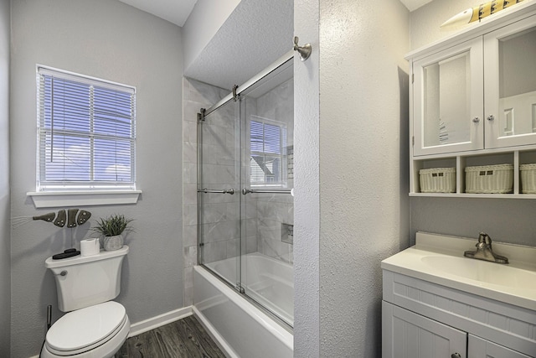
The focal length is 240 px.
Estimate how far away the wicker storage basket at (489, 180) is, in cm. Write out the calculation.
Endpoints: (464, 178), (513, 178)
Physical size ~ 23.1 cm
Size in the image = 513 - 464 = 49 px
Depth = focal length * physical size / size in the image = 240 * 23.1 / 49 = 113.1 cm
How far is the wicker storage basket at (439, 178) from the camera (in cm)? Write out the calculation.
Endpoints: (418, 180), (456, 180)
Physical size ~ 20.3 cm
Size in the image = 456 - 418 = 38 px
Depth = focal length * physical size / size in the image = 240 * 20.3 / 38 = 128.2 cm
